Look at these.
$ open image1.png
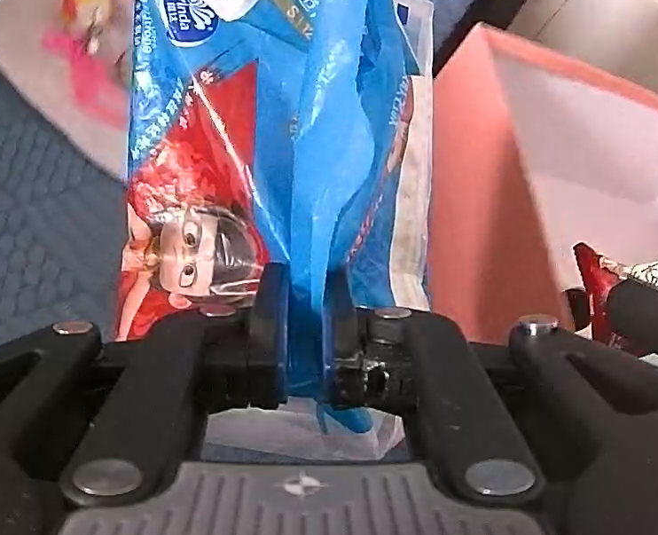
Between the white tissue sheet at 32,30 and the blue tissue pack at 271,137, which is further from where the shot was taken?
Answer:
white tissue sheet
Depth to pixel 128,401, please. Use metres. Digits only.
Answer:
0.08
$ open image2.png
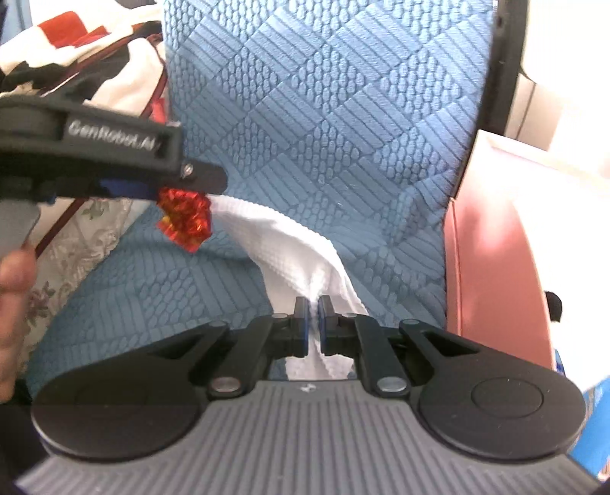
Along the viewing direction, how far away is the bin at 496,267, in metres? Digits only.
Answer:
0.15
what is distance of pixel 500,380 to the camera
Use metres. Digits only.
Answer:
0.05
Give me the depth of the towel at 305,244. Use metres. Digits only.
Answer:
0.13
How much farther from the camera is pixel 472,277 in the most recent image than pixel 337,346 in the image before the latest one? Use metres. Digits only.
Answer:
0.08
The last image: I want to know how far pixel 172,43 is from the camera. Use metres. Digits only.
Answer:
0.25
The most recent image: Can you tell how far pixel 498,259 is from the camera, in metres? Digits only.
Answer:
0.15
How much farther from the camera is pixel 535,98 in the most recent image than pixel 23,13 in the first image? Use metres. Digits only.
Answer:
0.30
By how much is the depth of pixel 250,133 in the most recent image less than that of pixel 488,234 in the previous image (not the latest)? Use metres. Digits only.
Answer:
0.11
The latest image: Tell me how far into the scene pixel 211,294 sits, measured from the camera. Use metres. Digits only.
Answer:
0.26
